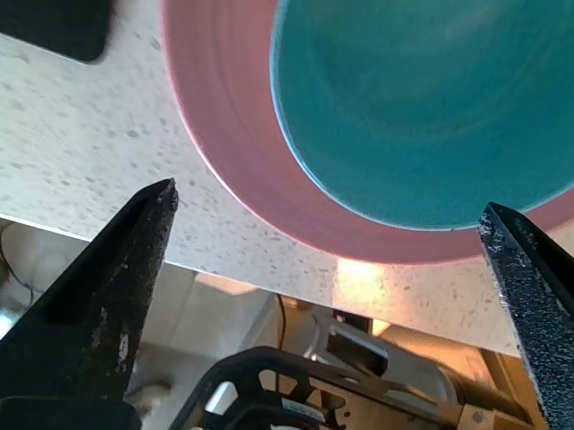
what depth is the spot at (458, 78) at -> 18.2 cm
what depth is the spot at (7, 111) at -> 19.4 cm
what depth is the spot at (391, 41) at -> 17.3 cm
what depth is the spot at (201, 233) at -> 24.0 cm
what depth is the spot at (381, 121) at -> 18.5 cm
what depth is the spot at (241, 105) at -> 17.9 cm
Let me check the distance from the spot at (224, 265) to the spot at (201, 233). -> 2.5 cm
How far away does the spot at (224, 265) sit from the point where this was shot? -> 25.3 cm
